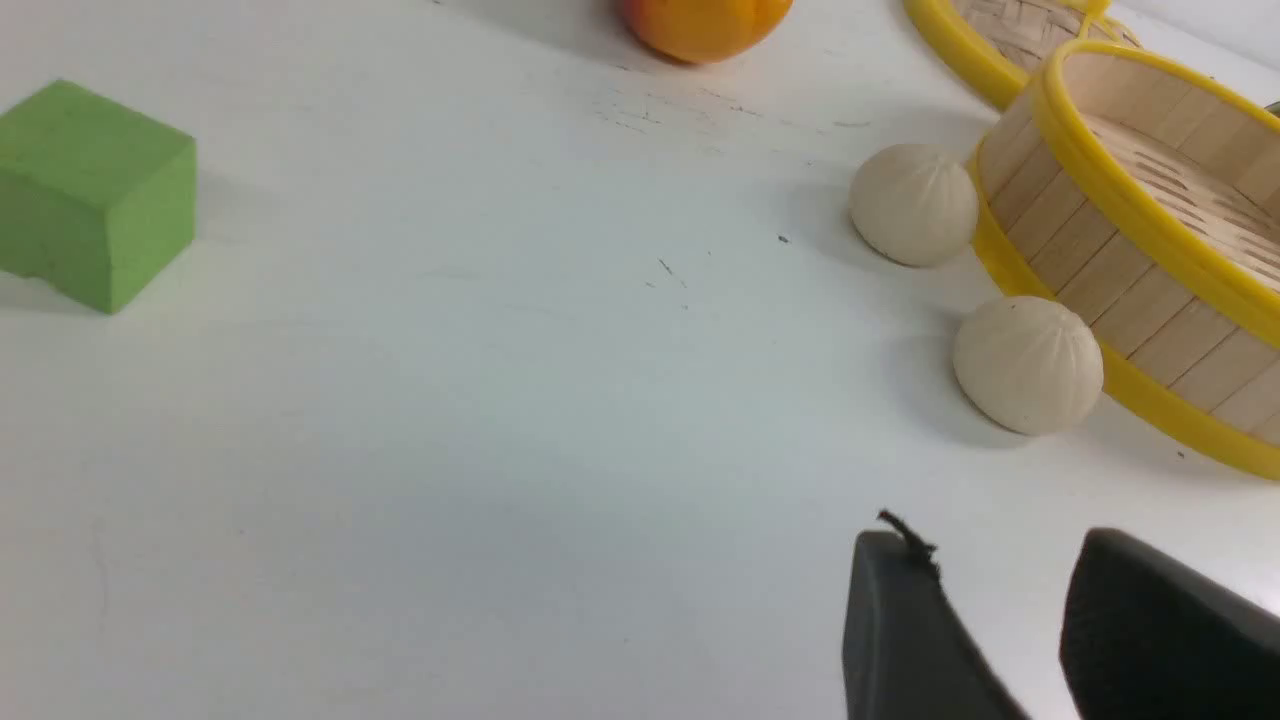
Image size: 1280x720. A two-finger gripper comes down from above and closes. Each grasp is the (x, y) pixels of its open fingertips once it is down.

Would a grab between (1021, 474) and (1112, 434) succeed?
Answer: No

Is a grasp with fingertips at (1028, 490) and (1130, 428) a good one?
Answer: No

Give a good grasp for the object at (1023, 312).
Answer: [[937, 319], [1080, 449]]

